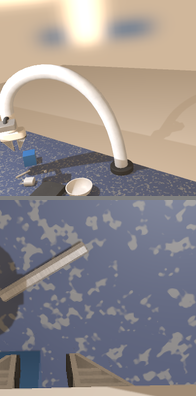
From the camera, how far is the spot at (141, 231)? In m, please. Tell me briefly. -> Seen from the camera, the spot at (141, 231) lies at a depth of 0.238 metres.
From the camera, how far is the spot at (91, 305)? In m, please. Tell me briefly. -> Seen from the camera, the spot at (91, 305) lies at a depth of 0.252 metres.
From the camera, how far is the spot at (76, 323)? In m, please. Tell me briefly. -> Seen from the camera, the spot at (76, 323) lies at a depth of 0.255 metres.
From the camera, how far is the spot at (145, 245)? In m, please. Tell me briefly. -> Seen from the camera, the spot at (145, 245) lies at a depth of 0.242 metres.
From the camera, how far is the spot at (152, 248)? In m, please. Tell me briefly. -> Seen from the camera, the spot at (152, 248) lies at a depth of 0.243 metres.
From the camera, how far is the spot at (105, 358)? In m, please. Tell me briefly. -> Seen from the camera, the spot at (105, 358) lies at a depth of 0.266 metres.
Please determine how far apart the spot at (152, 248) and the spot at (76, 323) are. In m, please. Tell me briefly. -> distance from the spot at (152, 248) to the spot at (76, 323) is roughly 0.069 metres
please estimate depth for the spot at (126, 220)
In m, please. Tell me briefly. -> The spot at (126, 220) lies at roughly 0.235 metres from the camera.
